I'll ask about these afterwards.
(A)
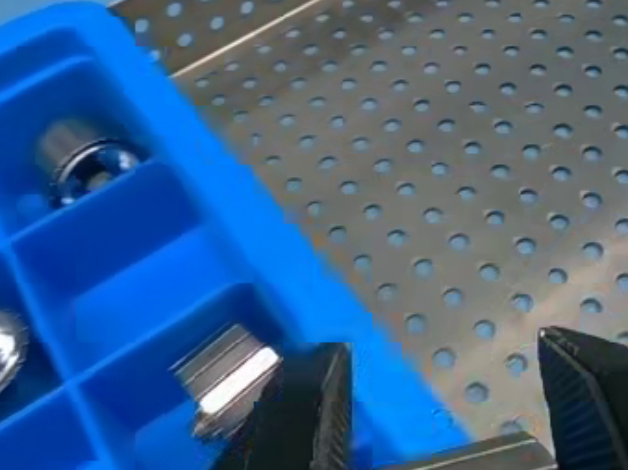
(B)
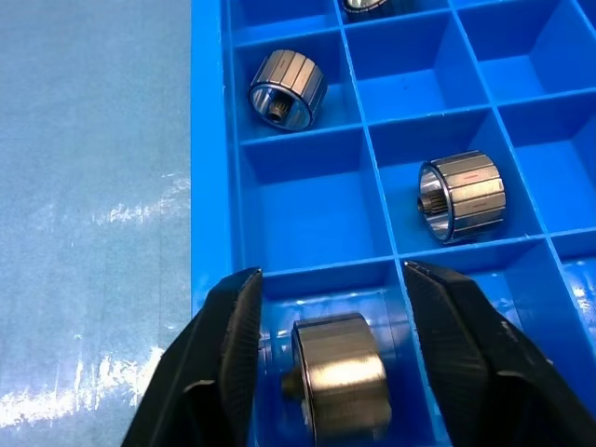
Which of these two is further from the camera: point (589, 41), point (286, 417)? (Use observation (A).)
point (589, 41)
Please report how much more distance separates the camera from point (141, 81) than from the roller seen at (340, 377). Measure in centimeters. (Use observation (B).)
12cm
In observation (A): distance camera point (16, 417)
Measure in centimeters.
19cm
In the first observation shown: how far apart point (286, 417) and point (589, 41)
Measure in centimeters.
30cm
